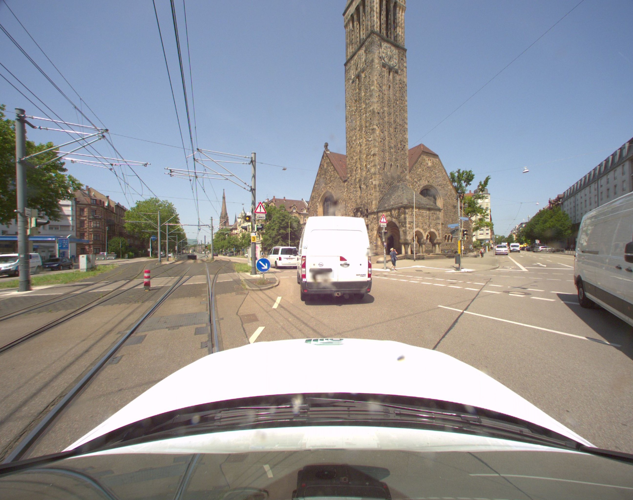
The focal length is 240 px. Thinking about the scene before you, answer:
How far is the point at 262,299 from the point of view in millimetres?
7284

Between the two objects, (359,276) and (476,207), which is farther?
(476,207)

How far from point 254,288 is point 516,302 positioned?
849cm

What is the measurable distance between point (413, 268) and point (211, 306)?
17.1m

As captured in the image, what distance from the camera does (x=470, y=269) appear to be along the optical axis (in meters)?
18.7

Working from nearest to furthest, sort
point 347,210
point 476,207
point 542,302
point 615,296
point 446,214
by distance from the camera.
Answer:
1. point 615,296
2. point 542,302
3. point 347,210
4. point 446,214
5. point 476,207

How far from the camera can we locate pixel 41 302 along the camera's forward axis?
7.70 metres

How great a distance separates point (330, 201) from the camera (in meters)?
46.3

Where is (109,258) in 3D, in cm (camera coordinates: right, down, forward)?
(-5955, 268, 6656)

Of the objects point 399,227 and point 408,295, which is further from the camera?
point 399,227

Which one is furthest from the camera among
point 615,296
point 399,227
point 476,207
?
point 476,207

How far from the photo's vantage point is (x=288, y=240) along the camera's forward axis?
52.8m

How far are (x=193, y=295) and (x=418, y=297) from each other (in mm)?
7494

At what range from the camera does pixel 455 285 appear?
10.1 meters

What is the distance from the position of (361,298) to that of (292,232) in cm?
4966

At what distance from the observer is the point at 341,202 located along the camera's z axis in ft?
136

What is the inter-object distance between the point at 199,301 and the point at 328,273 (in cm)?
406

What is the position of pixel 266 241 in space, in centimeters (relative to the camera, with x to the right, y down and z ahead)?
(-1296, -175, 5632)

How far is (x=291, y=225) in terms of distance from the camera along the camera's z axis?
54.8 m

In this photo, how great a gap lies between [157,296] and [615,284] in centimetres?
1146

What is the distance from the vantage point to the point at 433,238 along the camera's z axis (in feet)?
107

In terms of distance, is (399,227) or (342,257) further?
(399,227)

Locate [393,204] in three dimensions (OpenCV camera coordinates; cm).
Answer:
(963, -587, 3167)
